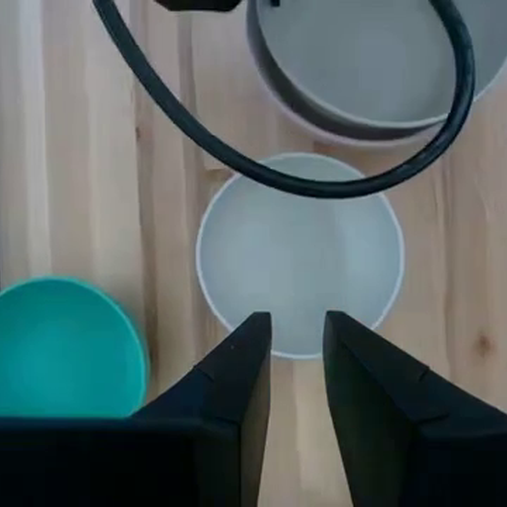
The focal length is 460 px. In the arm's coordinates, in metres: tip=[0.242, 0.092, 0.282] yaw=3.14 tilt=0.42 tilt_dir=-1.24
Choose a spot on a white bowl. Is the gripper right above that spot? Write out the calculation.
White bowl: pixel (299, 255)
Where the gripper would land: (314, 296)
Offset right in the picture ≈ -0.012 m
Offset up in the picture ≈ 0.036 m
Picture right, in the arm's axes = (cos(yaw), sin(yaw)) = (cos(3.14), sin(3.14)) = (-1.000, 0.002)
Picture up, in the arm's axes = (-sin(yaw), cos(yaw)) = (-0.002, -1.000)
Move = offset right × picture right + offset up × picture up = -0.012 × (-1.000, 0.002) + 0.036 × (-0.002, -1.000) = (0.012, -0.036) m
New position = tip + move = (0.242, 0.092) + (0.012, -0.036) = (0.254, 0.056) m
Distance to move = √(0.012² + (-0.036)²) = 0.038 m
Lined up (within 0.02 m)? 0.038 ≥ 0.02, so no
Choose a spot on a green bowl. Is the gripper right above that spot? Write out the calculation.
Green bowl: pixel (55, 354)
Where the gripper would land: (314, 296)
Offset right in the picture ≈ -0.234 m
Offset up in the picture ≈ -0.051 m
Picture right, in the arm's axes = (cos(yaw), sin(yaw)) = (cos(3.14), sin(3.14)) = (-1.000, 0.002)
Picture up, in the arm's axes = (-sin(yaw), cos(yaw)) = (-0.002, -1.000)
Move = offset right × picture right + offset up × picture up = -0.234 × (-1.000, 0.002) + (-0.051) × (-0.002, -1.000) = (0.234, 0.051) m
New position = tip + move = (0.242, 0.092) + (0.234, 0.051) = (0.476, 0.143) m
Distance to move = √(0.234² + 0.051²) = 0.239 m
Lined up (within 0.02 m)? 0.239 ≥ 0.02, so no
